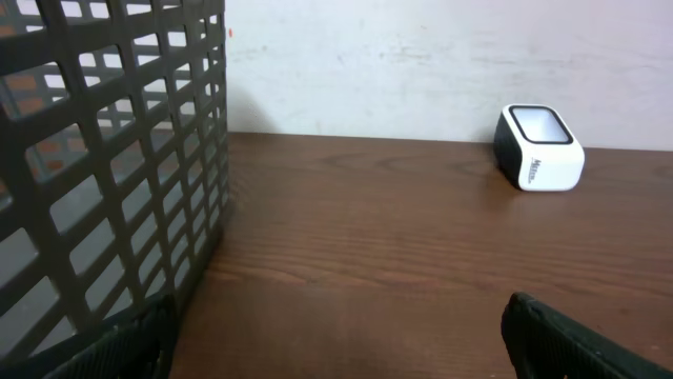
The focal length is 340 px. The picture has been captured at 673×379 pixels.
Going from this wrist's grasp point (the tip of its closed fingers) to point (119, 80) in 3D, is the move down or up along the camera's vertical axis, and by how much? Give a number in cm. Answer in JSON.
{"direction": "up", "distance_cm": 8.4}

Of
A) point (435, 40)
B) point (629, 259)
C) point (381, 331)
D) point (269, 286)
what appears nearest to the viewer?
point (381, 331)

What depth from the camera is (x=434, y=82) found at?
564 mm

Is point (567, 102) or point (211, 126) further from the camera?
point (567, 102)

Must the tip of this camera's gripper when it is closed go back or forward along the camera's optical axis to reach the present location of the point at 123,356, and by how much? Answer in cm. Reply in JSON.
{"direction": "back", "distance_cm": 1.9}

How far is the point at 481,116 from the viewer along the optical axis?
1.946ft

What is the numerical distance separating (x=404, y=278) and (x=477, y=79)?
0.389 metres

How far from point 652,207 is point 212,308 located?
55.4 cm

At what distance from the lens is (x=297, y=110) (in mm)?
595

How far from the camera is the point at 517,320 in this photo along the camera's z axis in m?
0.088

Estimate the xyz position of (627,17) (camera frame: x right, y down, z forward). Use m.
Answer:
(0.432, -0.259, 0.507)

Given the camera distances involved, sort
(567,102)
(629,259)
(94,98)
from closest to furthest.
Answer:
1. (94,98)
2. (629,259)
3. (567,102)

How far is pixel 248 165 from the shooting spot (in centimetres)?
51.7

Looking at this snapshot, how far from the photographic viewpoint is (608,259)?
0.361 metres

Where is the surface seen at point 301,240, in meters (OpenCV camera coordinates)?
(-0.041, 0.055, 0.374)

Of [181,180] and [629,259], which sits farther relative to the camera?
[629,259]

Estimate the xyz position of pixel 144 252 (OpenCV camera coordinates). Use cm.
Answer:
(-11.4, 3.6, 19.9)

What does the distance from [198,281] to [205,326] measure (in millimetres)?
52

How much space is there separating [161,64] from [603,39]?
0.630m

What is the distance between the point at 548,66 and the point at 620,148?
0.752ft

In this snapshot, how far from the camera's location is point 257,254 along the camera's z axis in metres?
0.354

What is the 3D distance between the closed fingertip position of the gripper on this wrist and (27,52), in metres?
0.126

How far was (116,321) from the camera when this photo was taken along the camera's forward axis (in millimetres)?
75

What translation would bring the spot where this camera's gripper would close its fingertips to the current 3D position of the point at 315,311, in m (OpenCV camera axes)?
(-0.019, 0.071, 0.201)

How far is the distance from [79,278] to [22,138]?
0.065 m

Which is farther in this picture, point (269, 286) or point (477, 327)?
point (269, 286)

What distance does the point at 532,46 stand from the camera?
0.532 metres
